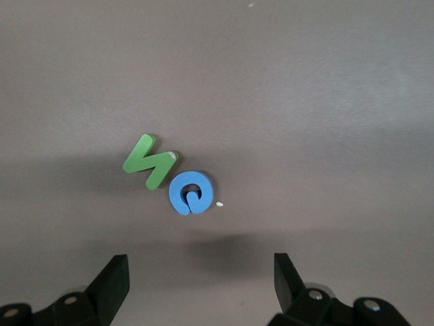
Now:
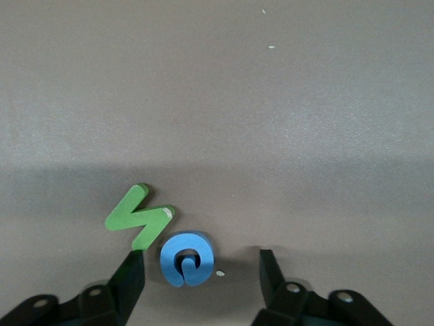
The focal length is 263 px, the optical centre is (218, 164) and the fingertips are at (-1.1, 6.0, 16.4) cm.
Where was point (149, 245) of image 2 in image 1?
[159, 183]
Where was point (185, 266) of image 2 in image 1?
[189, 198]
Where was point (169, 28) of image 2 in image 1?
out of view
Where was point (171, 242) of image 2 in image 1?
[177, 178]
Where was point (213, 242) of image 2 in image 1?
[211, 179]
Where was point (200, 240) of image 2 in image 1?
[200, 176]
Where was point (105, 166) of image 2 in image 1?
[119, 121]
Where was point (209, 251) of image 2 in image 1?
[209, 185]
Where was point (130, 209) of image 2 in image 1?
[142, 154]
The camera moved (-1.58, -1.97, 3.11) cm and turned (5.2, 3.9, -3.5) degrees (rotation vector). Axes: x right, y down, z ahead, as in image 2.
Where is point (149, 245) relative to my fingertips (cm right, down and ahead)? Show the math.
Match in image 1: (159, 183)
Lens distortion: small
Corrected for the turn = (159, 183) rotated by (-5.2, -3.9, 3.5) degrees = (137, 203)
Disparity in y = 203 − 245 = -42 px
Pixels from centre = 203 − 164 = 39 px
Depth = (focal length × move down − pixels from centre × move ahead) / disparity = (263 × (-1.97) − 39 × 3.11) / (-42) = (-518.11 − 121.29) / (-42) = -639.4 / (-42) = 15.2 cm
Right of the camera = (x − centre x) × depth / focal length = (149 − 218) × 15.2 / 263 = -4.0 cm
Down from the camera = (y − centre y) × depth / focal length = (245 − 164) × 15.2 / 263 = 4.7 cm
From the fingertips = (right, down, depth) − fingertips = (-4.0, 4.7, 15.2) − (-1.1, 6.0, 16.4) = (-2.9, -1.3, -1.2) cm
Would closing now pinch that exact spot? maybe
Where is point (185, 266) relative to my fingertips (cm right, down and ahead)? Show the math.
Match in image 1: (189, 198)
Lens distortion: small
Corrected for the turn = (189, 198) rotated by (-5.2, -3.9, 3.5) degrees = (167, 221)
Disparity in y = 221 − 266 = -45 px
Pixels from centre = 221 − 164 = 57 px
Depth = (focal length × move down − pixels from centre × move ahead) / disparity = (263 × (-1.97) − 57 × 3.11) / (-45) = (-518.11 − 177.27) / (-45) = -695.38 / (-45) = 15.5 cm
Right of the camera = (x − centre x) × depth / focal length = (185 − 218) × 15.5 / 263 = -1.9 cm
Down from the camera = (y − centre y) × depth / focal length = (266 − 164) × 15.5 / 263 = 6.0 cm
From the fingertips = (right, down, depth) − fingertips = (-1.9, 6.0, 15.5) − (-1.1, 6.0, 16.4) = (-0.8, 0.0, -0.9) cm
Would closing now pinch that exact spot? yes
